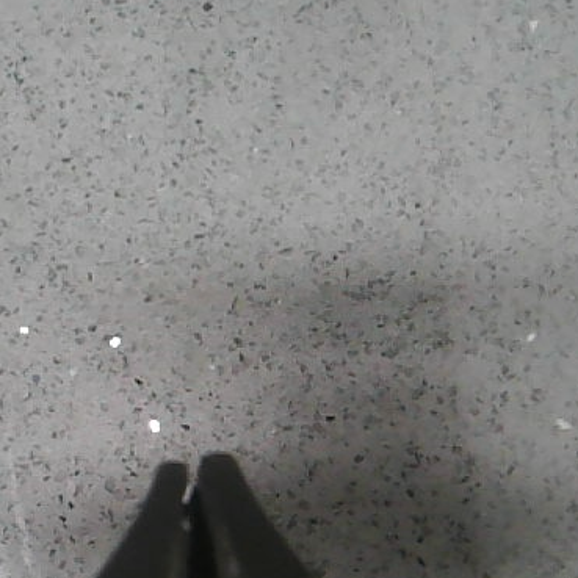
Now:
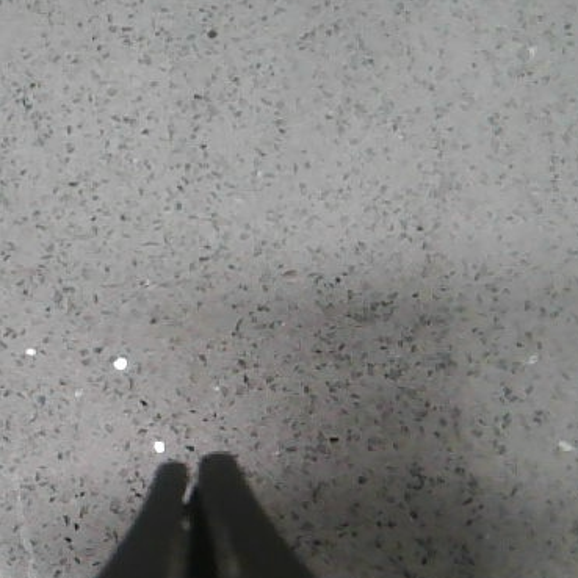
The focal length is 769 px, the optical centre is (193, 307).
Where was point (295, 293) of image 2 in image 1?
[291, 271]
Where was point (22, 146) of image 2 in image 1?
[14, 121]
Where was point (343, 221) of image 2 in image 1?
[341, 198]
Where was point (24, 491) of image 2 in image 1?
[18, 470]
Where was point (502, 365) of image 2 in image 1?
[499, 343]
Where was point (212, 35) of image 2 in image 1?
[207, 7]
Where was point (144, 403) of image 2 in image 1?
[139, 382]
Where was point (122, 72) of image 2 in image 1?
[116, 46]
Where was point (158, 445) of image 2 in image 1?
[154, 424]
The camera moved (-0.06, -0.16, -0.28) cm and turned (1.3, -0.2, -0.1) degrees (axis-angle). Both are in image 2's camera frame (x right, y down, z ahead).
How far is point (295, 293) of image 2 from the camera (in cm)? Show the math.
In image 1: (291, 271)
Lens distortion: small
Without the rotation = (291, 271) rotated by (-1.3, 0.2, 0.1) degrees = (294, 289)
Shift in y = 289 - 293 = -4 px, too small to triangulate
Estimated depth ≈ 25.0 cm
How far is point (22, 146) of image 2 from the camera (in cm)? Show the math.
In image 1: (14, 121)
Lens distortion: small
Without the rotation = (14, 121) rotated by (-1.3, 0.2, 0.1) degrees = (18, 139)
Shift in y = 139 - 146 = -7 px, too small to triangulate
Estimated depth ≈ 25.6 cm
